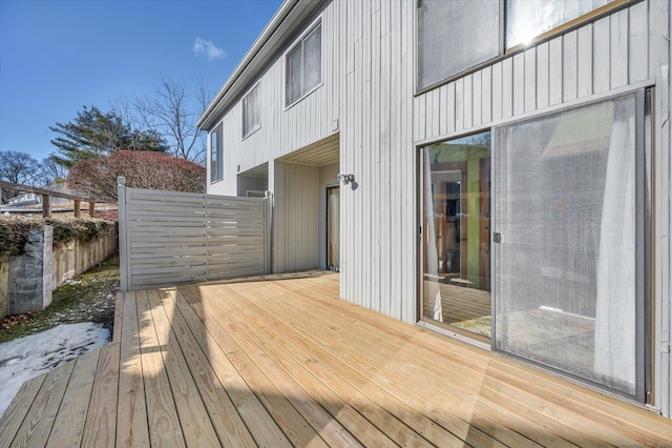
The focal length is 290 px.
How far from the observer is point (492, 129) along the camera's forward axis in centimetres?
248

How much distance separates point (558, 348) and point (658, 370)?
0.50 meters

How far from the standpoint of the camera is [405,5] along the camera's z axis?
3301 millimetres

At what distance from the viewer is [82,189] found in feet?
39.7

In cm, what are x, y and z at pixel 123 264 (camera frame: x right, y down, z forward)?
(-360, 68, 486)

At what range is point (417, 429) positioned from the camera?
61.6 inches

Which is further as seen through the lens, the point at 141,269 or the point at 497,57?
the point at 141,269

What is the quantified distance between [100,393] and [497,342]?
3011 millimetres

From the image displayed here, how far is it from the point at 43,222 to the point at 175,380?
174 inches

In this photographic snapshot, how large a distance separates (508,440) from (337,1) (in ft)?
18.2

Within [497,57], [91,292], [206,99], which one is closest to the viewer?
[497,57]

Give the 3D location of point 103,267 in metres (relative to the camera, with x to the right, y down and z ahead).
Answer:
(-5.76, 1.08, 7.12)

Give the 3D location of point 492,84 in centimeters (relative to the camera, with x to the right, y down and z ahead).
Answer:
(137, -121, 250)

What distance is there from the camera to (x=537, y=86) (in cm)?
220

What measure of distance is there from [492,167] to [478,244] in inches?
29.0

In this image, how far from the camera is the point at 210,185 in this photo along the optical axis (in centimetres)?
1086

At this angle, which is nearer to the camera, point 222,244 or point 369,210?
point 369,210

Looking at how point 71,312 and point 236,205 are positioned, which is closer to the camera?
point 71,312

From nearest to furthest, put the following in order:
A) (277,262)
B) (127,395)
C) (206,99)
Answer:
(127,395) → (277,262) → (206,99)

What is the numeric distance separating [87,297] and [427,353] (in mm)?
5366

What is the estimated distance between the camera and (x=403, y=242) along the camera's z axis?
3.33 meters

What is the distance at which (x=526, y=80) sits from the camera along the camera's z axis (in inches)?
89.5

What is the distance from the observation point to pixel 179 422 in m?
1.63
